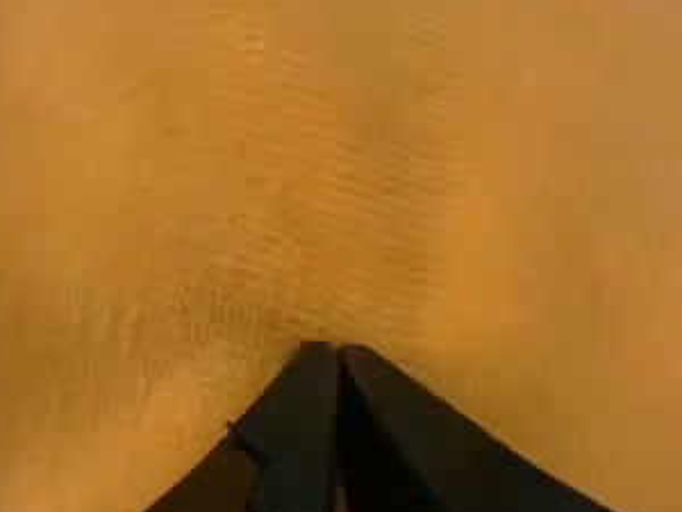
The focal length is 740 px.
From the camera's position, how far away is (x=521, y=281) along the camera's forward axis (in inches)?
4.51

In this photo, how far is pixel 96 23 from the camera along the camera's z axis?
0.108m

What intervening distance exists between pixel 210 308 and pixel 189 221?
0.043ft

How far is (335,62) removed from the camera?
114mm

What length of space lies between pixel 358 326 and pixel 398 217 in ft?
0.057

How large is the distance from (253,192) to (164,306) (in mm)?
21

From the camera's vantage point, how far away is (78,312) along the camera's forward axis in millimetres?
103

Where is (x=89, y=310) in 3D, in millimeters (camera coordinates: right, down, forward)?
(-36, 8, 104)

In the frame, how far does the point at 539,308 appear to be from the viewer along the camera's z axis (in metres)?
0.114

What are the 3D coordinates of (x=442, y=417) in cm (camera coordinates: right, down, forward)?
(1.1, 1.8, 8.2)

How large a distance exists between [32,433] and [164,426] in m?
0.019

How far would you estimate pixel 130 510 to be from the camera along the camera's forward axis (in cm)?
9.9

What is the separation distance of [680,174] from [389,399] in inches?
2.45

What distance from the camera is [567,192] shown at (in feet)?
0.385

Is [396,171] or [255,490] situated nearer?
[255,490]

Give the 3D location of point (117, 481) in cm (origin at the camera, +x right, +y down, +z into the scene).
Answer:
(-3.1, 3.1, 10.0)

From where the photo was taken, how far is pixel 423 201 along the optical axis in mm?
113

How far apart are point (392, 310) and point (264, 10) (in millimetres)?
50

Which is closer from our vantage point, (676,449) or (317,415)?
(317,415)

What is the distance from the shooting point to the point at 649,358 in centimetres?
11.3
